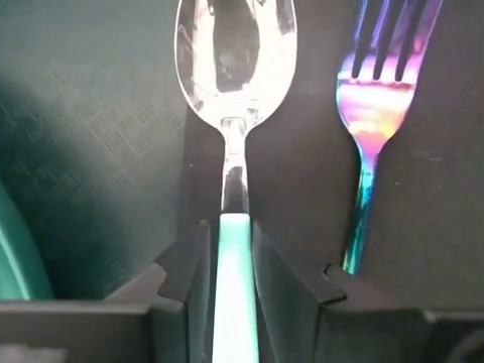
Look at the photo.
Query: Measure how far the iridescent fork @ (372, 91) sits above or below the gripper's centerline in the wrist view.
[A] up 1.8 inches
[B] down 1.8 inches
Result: A
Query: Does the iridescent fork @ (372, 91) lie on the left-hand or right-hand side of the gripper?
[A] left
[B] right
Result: B
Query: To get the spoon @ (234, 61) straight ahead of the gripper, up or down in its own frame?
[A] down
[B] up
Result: B
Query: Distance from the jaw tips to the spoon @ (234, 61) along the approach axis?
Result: 0.5 inches
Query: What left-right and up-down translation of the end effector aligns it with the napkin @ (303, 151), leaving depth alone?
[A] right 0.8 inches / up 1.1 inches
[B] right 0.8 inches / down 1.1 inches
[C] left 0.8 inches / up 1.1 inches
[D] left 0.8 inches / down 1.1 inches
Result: A
